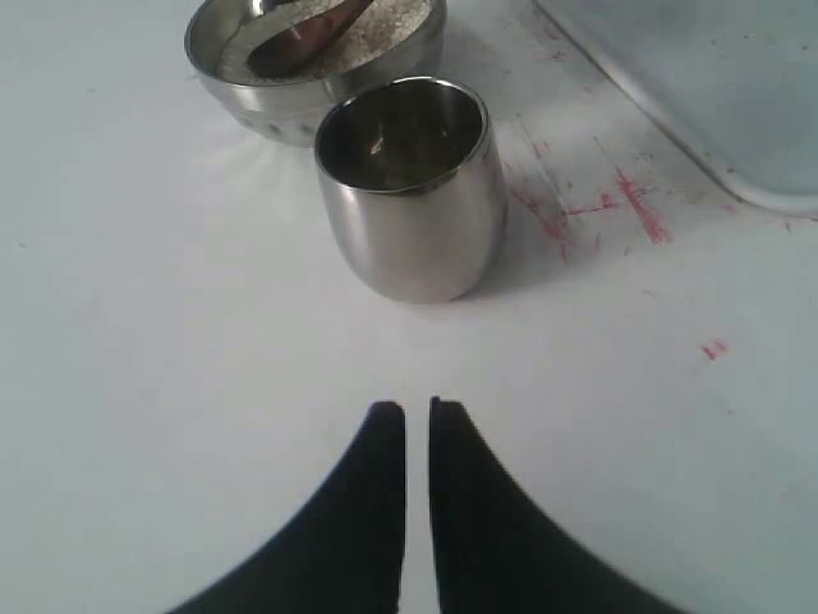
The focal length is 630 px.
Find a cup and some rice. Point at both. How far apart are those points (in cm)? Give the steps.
Cup: at (407, 160), depth ≈ 41.6 cm
Rice: at (387, 22), depth ≈ 54.3 cm
Difference in the image plane ≈ 14.2 cm
Depth difference = 54.3 - 41.6 = 12.7 cm
Total distance = √(difference in the image plane² + depth difference²) = √(14.2² + 12.7²) = 19.1 cm
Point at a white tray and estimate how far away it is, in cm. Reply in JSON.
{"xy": [722, 70], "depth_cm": 48.1}
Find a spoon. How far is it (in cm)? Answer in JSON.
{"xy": [294, 47], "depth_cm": 54.5}
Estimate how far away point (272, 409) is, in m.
0.34
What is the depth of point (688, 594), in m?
0.25
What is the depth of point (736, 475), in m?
0.28
